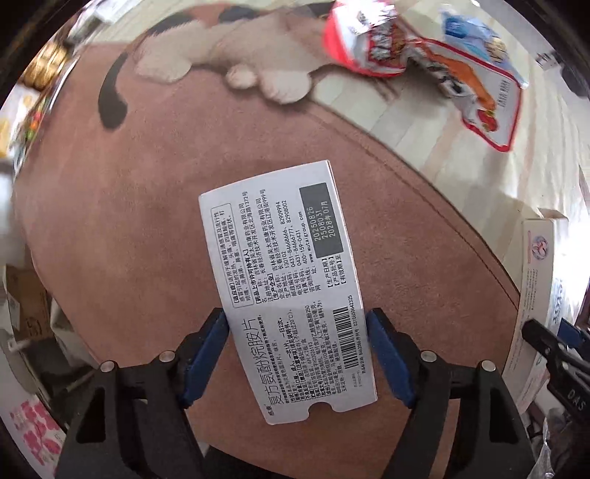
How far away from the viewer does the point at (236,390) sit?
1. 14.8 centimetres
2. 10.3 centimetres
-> 1
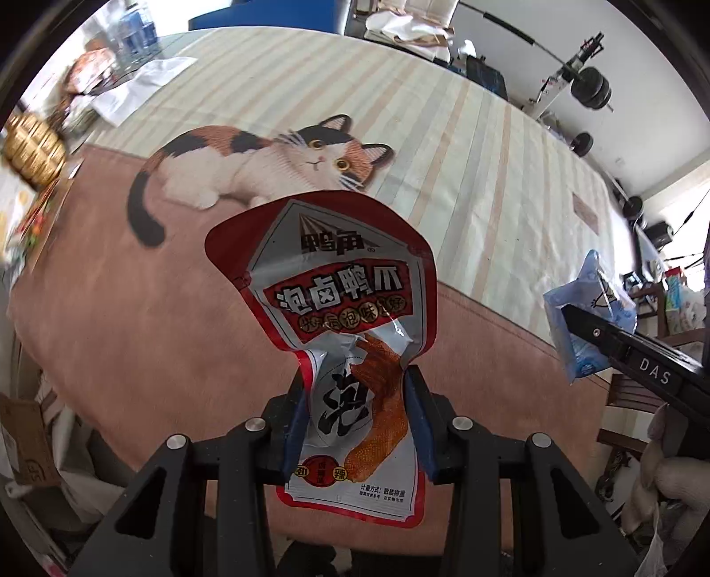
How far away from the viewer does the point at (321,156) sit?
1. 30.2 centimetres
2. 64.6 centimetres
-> 1
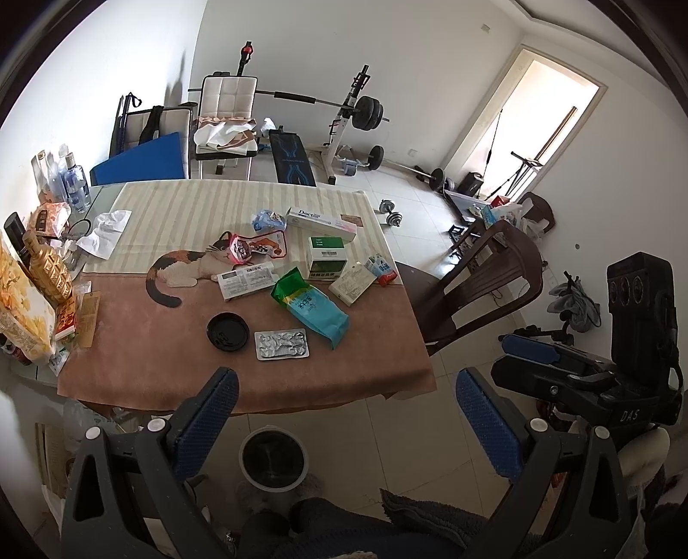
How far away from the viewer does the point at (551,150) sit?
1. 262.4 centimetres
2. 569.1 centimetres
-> 1
